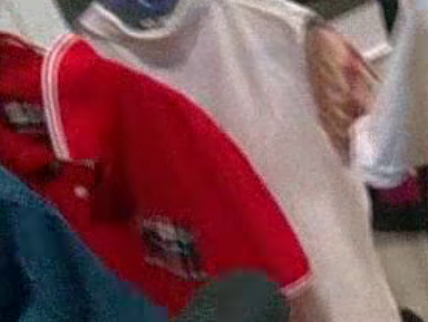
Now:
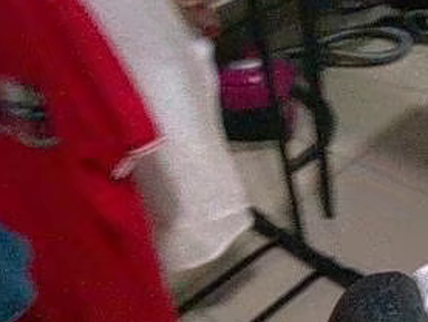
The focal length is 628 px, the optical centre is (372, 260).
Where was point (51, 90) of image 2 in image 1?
[205, 227]
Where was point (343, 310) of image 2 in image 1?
on the gripper
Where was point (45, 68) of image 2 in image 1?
[197, 210]
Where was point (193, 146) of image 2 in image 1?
[344, 270]
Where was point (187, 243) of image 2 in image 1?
out of view
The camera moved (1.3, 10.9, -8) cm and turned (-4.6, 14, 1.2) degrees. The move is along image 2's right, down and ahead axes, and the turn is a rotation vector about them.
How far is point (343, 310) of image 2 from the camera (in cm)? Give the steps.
Match in image 1: it moves with the camera, so can't triangulate
Estimated depth ≈ 7.9 cm
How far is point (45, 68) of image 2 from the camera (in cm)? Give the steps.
Match in image 1: (197, 210)
Lens distortion: small
Without the rotation = (197, 210) rotated by (4.6, -14, -1.2) degrees = (11, 156)
Disparity in y = 156 − 68 = 88 px
Pixels from centre = 156 − 260 = -104 px
Depth = (focal length × move down − pixels from centre × move ahead) ÷ disparity = (628 × 10.9 − (-104) × (-8)) ÷ 88 = (6845.2 − 832) ÷ 88 = 6013.2 ÷ 88 = 68.3 cm
